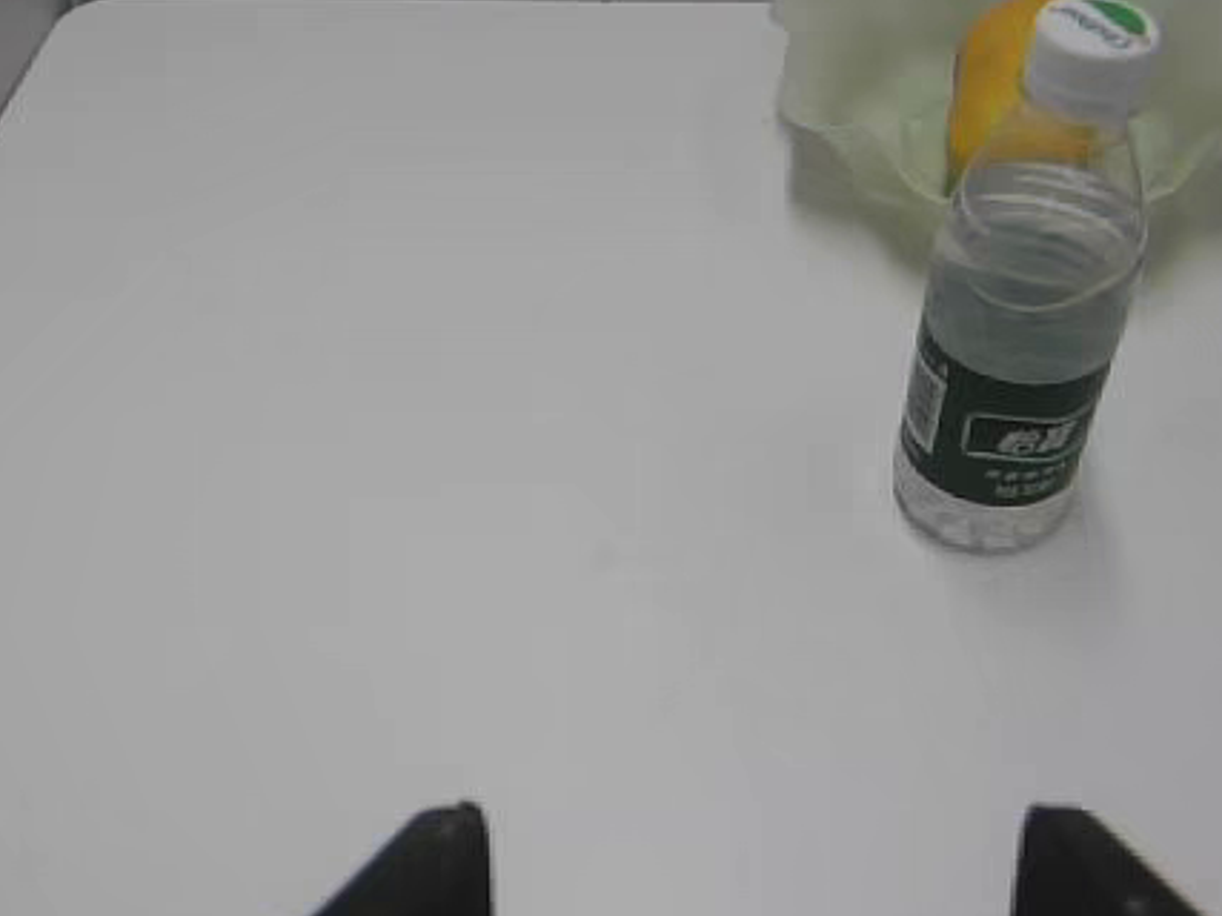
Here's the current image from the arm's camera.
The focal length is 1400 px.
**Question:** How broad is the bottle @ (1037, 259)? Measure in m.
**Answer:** I'd put it at 0.054 m.

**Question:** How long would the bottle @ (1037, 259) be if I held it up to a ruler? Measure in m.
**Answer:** Maybe 0.167 m.

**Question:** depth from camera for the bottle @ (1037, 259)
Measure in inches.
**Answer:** 14.6 in from the camera.

